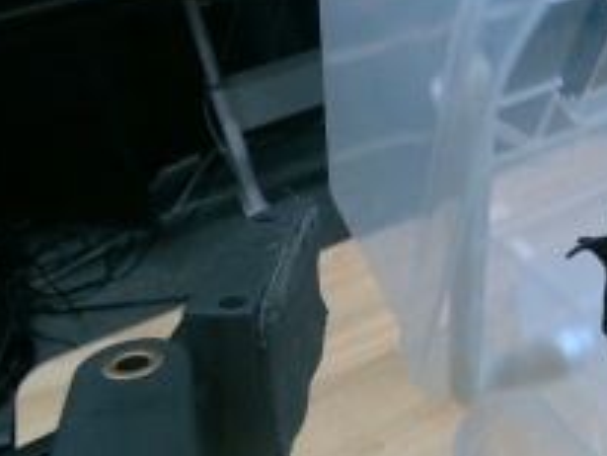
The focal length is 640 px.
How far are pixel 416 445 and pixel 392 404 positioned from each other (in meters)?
0.032

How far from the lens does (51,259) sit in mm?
1863

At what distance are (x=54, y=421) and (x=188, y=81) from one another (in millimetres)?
1486

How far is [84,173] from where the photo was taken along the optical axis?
1.687 metres

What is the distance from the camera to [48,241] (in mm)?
1951

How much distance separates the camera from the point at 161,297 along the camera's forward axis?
1.620 meters

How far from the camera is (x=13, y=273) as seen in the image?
66.96 inches

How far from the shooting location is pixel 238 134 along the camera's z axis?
1696 mm

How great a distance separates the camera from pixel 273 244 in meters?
0.096

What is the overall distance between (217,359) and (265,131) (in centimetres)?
208.4

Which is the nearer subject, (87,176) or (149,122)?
(87,176)

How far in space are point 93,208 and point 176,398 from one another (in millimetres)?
1760

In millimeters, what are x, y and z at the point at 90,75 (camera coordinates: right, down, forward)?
(-446, -325, 1497)

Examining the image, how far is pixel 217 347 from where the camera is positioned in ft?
0.262

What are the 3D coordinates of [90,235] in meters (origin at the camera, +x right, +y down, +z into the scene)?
(-0.582, 0.025, 1.924)

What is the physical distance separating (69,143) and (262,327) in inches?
65.72

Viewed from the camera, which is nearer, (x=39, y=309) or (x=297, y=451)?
(x=297, y=451)

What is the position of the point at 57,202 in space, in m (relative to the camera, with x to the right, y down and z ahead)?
(-0.625, -0.061, 1.810)

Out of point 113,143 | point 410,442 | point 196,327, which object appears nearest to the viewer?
point 196,327

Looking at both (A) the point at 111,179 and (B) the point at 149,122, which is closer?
(A) the point at 111,179

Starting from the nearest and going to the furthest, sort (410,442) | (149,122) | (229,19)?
(410,442), (229,19), (149,122)

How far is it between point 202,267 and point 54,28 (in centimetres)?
80.9

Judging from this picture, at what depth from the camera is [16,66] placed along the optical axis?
5.159 feet
